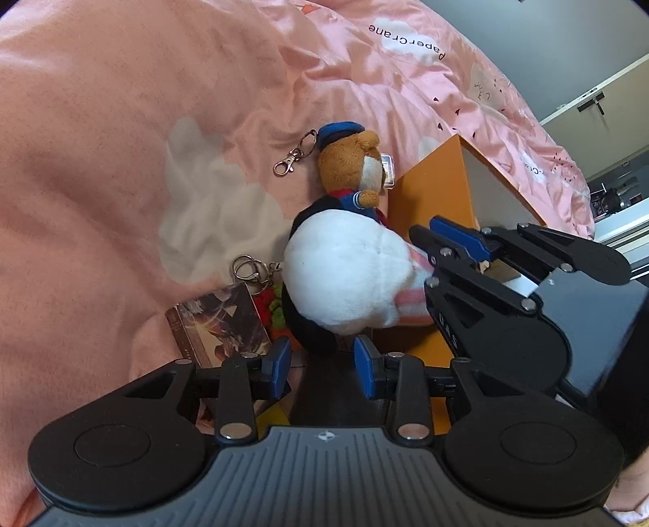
The spot at pixel (305, 405) is how far from the camera? Reply in plain English.
=> Close to 221 millimetres.
The spot at pixel (552, 184) is how far from the camera? Reply in plain English.
=> Somewhere near 732 millimetres.
quick q: the spot at pixel (560, 266) under 190 millimetres from the cam?
=> yes
Tell me how far into the scene the spot at pixel (299, 386) sits, measured from the camera. Reply in plain English.
=> Depth: 222 millimetres.
